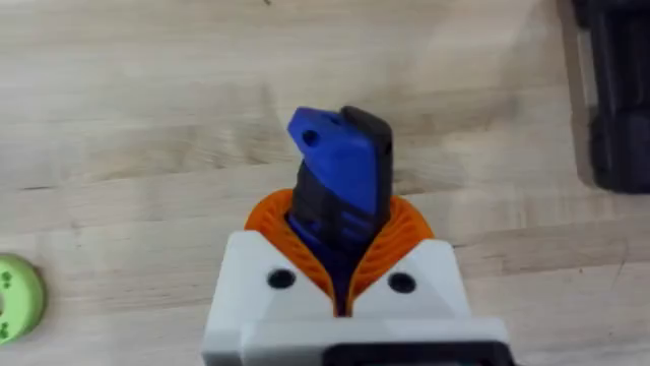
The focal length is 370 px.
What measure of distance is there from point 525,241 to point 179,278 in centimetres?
35.5

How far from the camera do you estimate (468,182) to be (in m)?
0.372

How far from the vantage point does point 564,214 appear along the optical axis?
375mm

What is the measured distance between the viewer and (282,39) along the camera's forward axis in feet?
1.178

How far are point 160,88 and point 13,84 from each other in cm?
14.5

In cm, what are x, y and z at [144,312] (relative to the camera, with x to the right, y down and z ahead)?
(-19.1, 13.9, 38.3)

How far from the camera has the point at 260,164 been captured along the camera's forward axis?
37.1 cm

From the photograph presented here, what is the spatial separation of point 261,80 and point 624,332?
45.2cm

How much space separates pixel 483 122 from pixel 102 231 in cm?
39.9

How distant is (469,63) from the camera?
1.185 feet

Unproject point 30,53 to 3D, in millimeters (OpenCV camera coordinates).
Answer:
(-290, -121, 360)

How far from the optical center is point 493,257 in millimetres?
379

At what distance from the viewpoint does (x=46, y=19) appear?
0.357 metres

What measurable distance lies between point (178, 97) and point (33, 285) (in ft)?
0.773

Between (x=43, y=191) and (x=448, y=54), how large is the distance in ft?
1.397

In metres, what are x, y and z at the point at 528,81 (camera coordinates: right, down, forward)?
(0.195, -0.094, 0.363)

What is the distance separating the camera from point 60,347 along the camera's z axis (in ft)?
1.266

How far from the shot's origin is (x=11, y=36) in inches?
14.13
